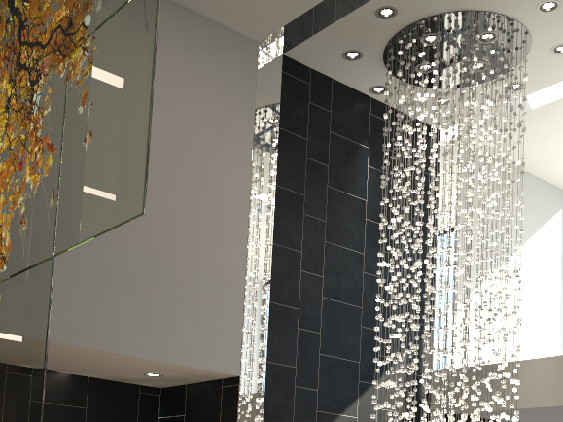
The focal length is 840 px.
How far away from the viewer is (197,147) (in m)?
7.69

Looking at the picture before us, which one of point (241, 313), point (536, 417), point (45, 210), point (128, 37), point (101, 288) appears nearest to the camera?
point (128, 37)

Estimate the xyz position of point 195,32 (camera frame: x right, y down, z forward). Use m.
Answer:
(-0.77, -1.52, 7.99)

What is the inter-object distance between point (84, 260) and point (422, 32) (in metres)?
3.73

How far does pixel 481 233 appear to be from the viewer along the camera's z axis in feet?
24.5

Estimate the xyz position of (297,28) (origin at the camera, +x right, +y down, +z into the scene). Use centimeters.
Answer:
(12, -157, 826)

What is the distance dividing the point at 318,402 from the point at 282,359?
0.59m

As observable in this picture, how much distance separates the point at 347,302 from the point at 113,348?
2759 mm

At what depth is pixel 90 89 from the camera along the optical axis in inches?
88.9

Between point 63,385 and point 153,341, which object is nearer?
point 153,341

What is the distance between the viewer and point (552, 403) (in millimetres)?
8294

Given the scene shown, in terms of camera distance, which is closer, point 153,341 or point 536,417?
point 153,341

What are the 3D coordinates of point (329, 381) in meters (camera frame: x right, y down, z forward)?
(0.48, 1.62, 8.09)

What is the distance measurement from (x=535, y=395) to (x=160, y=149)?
439 centimetres

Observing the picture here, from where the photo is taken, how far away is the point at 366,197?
9.01 meters

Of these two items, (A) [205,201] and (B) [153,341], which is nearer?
(B) [153,341]

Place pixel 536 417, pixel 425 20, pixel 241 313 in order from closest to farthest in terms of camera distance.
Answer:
pixel 241 313, pixel 425 20, pixel 536 417

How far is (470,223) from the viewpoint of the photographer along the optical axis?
793 centimetres

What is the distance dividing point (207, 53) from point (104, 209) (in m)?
6.13

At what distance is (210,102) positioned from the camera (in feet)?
26.0

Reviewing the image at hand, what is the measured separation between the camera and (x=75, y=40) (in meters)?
2.40

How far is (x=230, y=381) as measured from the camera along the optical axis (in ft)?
24.5

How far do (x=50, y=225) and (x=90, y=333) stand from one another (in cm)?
440
